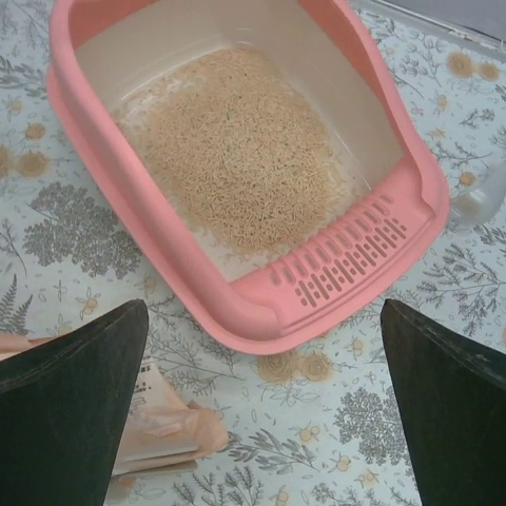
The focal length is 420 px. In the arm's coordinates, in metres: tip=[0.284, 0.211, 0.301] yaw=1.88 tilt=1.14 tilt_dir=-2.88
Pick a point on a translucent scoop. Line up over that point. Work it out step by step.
Translucent scoop: pixel (474, 208)
Going straight down, the gripper lands at: (240, 343)
Offset right in the image ≈ 0.250 m
Offset up in the image ≈ 0.147 m
Image right, in the arm's axes = (cos(yaw), sin(yaw)) = (cos(1.88), sin(1.88)) = (-0.304, 0.953)
Image up, in the arm's axes = (-sin(yaw), cos(yaw)) = (-0.953, -0.304)
Move = offset right × image right + offset up × image up = 0.250 × (-0.304, 0.953) + 0.147 × (-0.953, -0.304) = (-0.216, 0.194) m
Goal = tip + move = (0.284, 0.211) + (-0.216, 0.194) = (0.068, 0.405) m
Length of the move = √((-0.216)² + 0.194²) = 0.290 m
Lined up already (within 0.02 m)? 0.290 ≥ 0.02, so no
